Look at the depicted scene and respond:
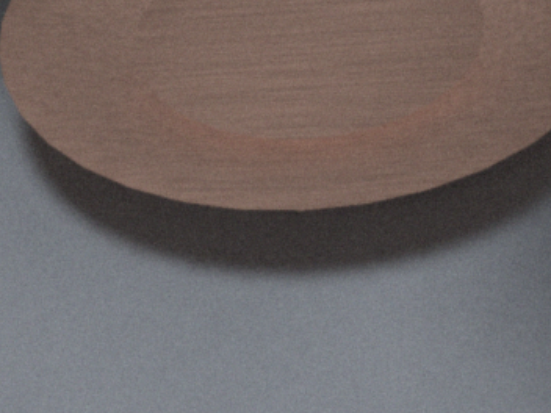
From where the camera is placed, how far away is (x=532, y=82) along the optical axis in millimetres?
496

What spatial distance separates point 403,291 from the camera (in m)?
0.44

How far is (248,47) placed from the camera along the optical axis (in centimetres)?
53.7

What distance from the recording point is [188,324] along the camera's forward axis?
44.1 cm

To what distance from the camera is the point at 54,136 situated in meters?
0.49
